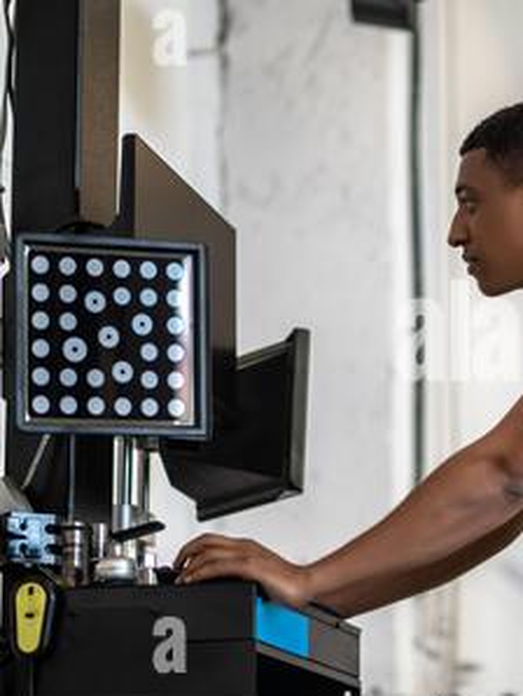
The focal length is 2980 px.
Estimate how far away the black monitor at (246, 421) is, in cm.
303.4
